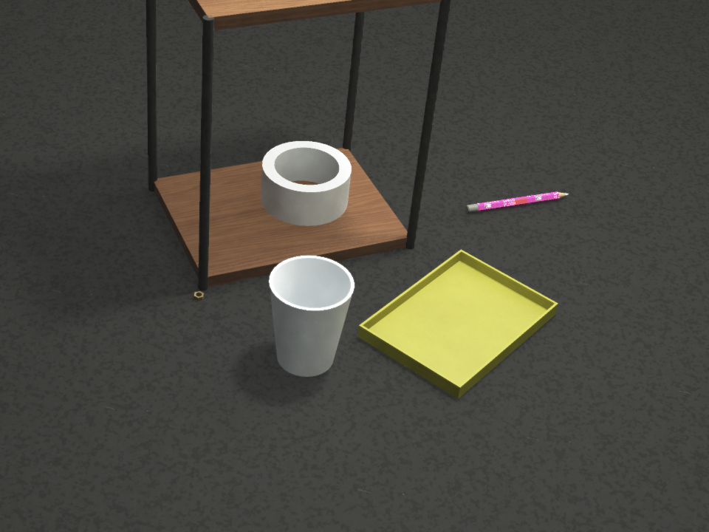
The cup at (304, 326) nearer to the lens than the pencil at (514, 202)? Yep.
whats closer to the camera the spot at (280, 183) or the spot at (249, 18)
Reply in plain English. It looks like the spot at (249, 18) is nearer.
Give the depth of the spot at (486, 527) relative to the camera. Reply in plain English. 1.2 m from the camera.
depth from camera for the spot at (299, 214)
Reply in plain English. Roughly 1.5 m.
Let me know the depth of the tray at (458, 322). Reply in plain English. Looks like 1.4 m.
